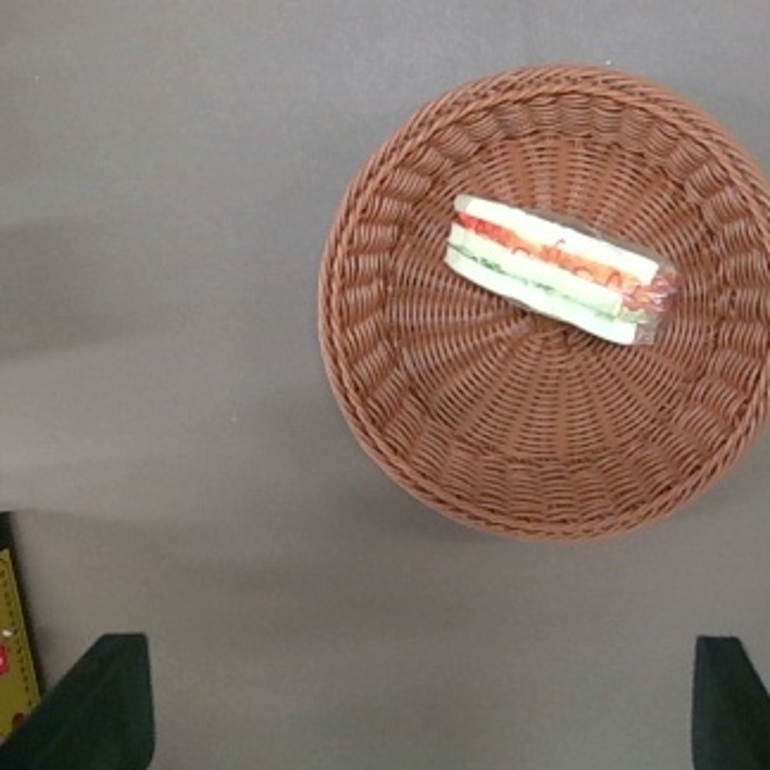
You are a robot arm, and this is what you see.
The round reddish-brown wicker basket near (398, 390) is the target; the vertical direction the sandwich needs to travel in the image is down.
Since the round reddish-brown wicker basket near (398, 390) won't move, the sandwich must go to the left in the image to meet it.
